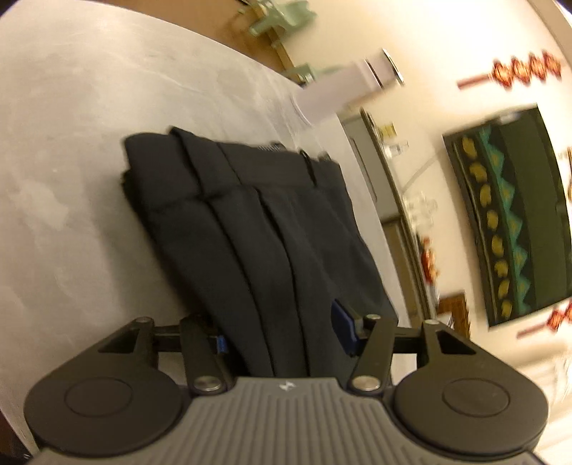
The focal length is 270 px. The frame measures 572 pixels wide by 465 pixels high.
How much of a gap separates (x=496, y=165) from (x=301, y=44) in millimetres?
1645

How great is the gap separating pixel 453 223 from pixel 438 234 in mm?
135

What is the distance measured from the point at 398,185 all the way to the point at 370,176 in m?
0.233

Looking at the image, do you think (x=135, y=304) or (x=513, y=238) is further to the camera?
(x=513, y=238)

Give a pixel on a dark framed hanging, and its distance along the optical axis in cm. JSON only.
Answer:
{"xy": [515, 215], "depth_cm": 126.6}

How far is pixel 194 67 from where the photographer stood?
19.0 centimetres

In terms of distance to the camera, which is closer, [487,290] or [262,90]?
[262,90]

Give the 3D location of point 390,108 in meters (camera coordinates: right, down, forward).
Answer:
(0.686, -0.915, 1.536)

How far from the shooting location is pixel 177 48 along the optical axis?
0.173m

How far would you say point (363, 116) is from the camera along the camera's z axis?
1.381m

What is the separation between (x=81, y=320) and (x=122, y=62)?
0.533ft

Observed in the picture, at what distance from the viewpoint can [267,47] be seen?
1655mm

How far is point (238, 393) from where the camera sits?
0.057 metres

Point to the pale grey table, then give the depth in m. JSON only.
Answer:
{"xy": [89, 150], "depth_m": 0.103}

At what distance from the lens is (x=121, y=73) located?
4.83 inches

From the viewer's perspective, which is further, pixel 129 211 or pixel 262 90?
pixel 262 90

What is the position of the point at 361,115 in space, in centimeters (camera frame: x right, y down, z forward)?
(42.2, -75.0, 138.2)

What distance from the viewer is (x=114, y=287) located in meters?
0.104

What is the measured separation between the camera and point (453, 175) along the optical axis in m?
1.480
